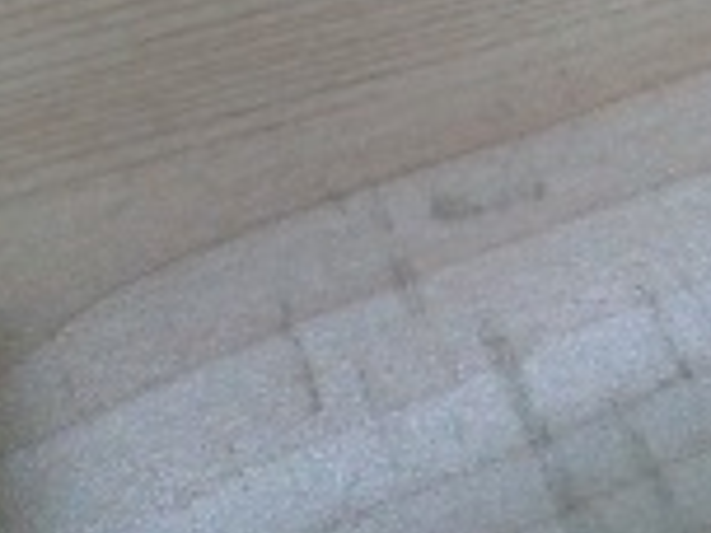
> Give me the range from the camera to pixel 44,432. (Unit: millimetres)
Pixel 44,432 lies at roughly 98 millimetres from the camera.
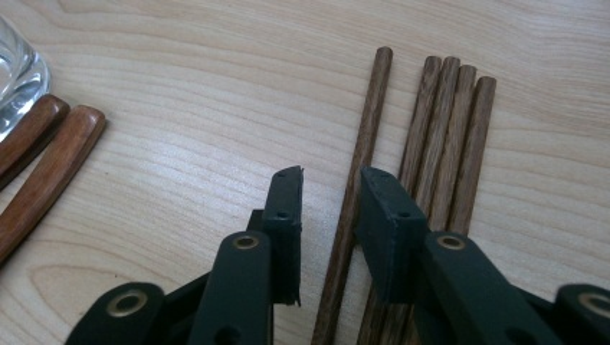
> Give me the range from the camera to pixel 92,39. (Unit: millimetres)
Pixel 92,39 lies at roughly 164 millimetres from the camera.
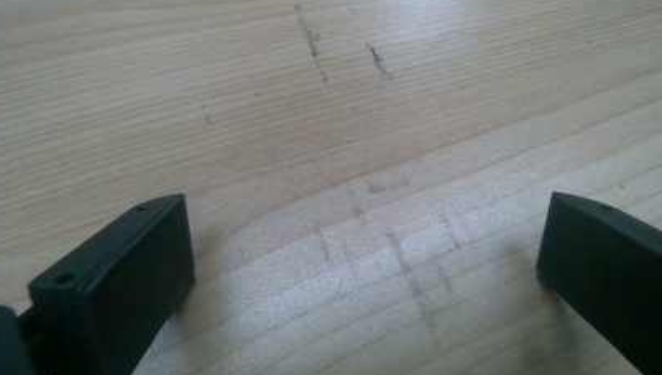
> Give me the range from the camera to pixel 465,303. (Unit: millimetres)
Pixel 465,303 lies at roughly 94 millimetres from the camera.
